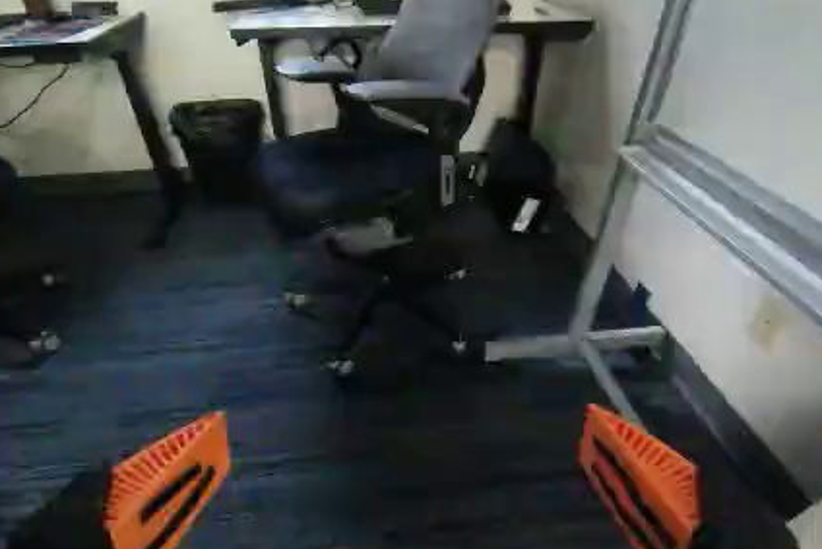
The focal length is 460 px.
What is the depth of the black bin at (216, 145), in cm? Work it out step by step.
Real size: about 43.5 cm
Opposite edges: (216, 99), (216, 200)
Size in pixels = 200 - 99 = 101 px
Depth = focal length * real size / size in pixels = 460 * 43.5 / 101 = 198.1 cm
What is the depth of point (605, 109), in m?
1.635
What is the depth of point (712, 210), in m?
0.726
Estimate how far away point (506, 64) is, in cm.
213.6
